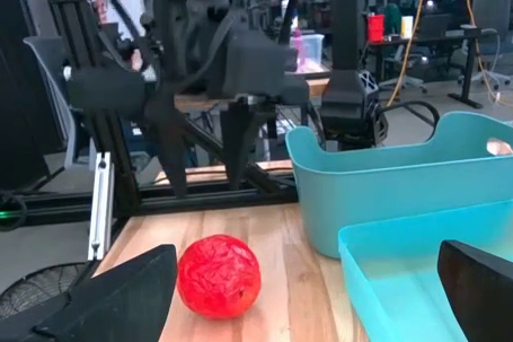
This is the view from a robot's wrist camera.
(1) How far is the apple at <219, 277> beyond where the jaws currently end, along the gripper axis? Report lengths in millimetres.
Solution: 183
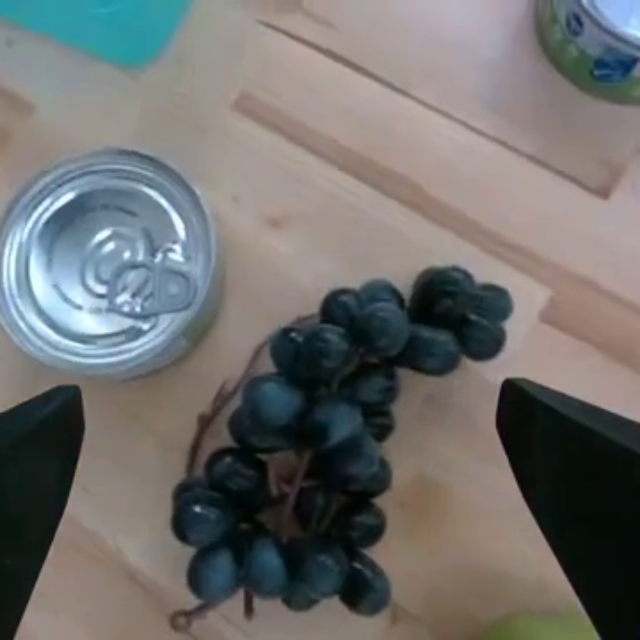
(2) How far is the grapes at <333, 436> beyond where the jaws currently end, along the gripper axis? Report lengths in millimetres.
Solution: 57
